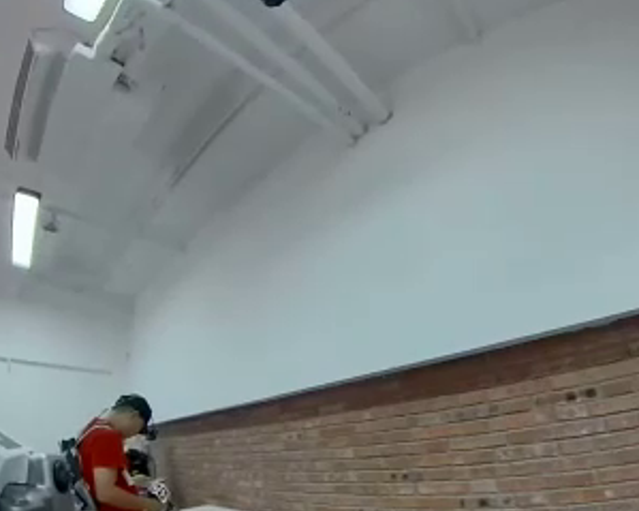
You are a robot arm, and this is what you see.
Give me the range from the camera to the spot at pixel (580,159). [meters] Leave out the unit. 0.988
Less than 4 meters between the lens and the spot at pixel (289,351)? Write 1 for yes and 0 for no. 1
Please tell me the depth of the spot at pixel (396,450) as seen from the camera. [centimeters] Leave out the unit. 118.0
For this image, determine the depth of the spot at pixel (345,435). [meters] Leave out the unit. 1.399
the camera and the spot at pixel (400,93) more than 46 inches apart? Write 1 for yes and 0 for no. 1
